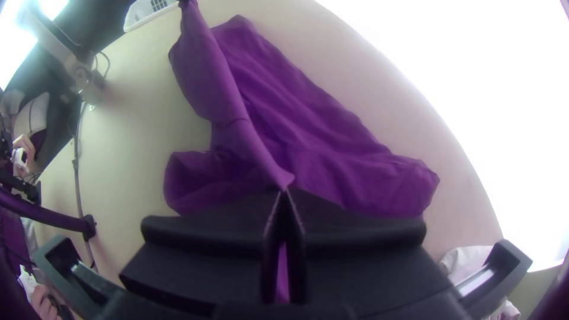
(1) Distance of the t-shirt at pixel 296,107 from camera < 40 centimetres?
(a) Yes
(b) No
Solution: (a)
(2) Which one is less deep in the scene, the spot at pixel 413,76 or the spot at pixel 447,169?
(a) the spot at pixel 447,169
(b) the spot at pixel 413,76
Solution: (a)
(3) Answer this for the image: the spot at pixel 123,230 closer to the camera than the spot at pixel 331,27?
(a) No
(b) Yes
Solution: (b)
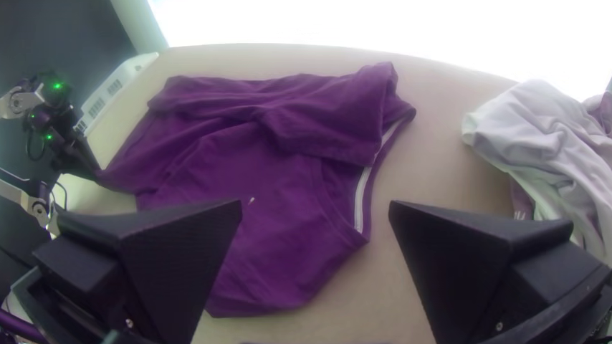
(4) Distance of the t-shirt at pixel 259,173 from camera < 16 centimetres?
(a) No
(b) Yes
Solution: (a)
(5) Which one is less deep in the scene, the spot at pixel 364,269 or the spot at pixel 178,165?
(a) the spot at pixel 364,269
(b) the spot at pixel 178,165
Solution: (a)
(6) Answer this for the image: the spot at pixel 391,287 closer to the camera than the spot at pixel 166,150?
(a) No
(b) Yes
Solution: (b)
